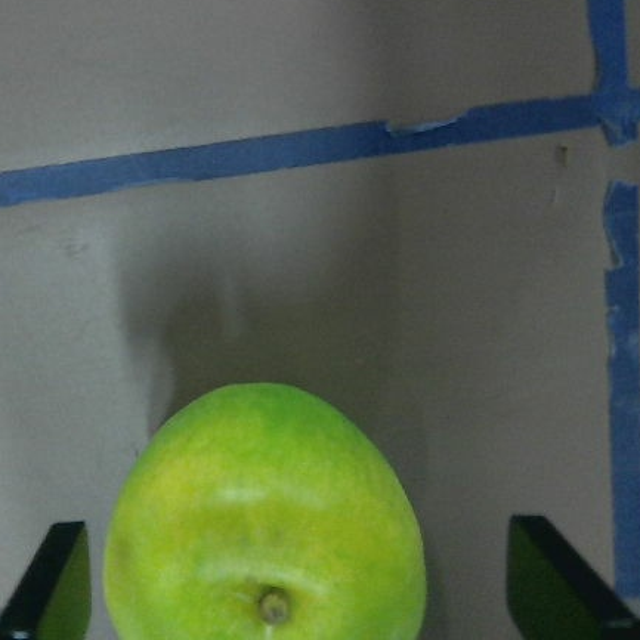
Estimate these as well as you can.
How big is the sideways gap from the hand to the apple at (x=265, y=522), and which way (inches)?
0.3 left
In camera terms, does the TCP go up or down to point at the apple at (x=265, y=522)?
up
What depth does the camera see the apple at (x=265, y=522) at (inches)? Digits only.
5.5
